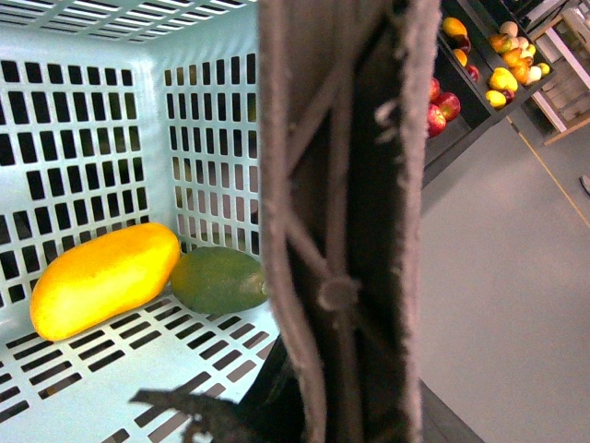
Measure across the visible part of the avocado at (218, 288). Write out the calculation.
Physical size ~ 5.7 cm
Edges: (209, 247), (225, 314)
Apparent size = sqrt((225 - 209)**2 + (314 - 247)**2) = 69 px
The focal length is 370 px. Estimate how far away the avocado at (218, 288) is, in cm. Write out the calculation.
Depth = focal length * physical size / apparent size = 370 * 5.7 / 69 = 30.6 cm
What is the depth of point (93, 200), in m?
0.298
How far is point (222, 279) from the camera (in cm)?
28.7
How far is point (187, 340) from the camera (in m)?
0.268
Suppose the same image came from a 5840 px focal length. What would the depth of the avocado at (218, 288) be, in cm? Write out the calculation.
Depth = focal length * physical size / apparent size = 5840 * 5.7 / 69 = 482.4 cm
